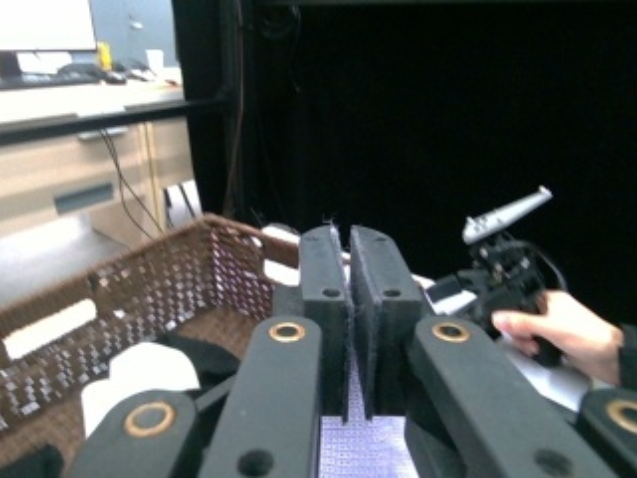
Taking depth into account, what's the distance between pixel (259, 247) and pixel (460, 200) (cm)? Round it. Answer in JSON.
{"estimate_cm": 105}

How far away does pixel (259, 247) sit from the point where this was shot (cm)? Round it. Answer in JSON.
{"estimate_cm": 45}

Of the two, pixel (142, 164) and pixel (460, 200), which is closest to the camera? Answer in JSON.
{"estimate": "pixel (460, 200)"}

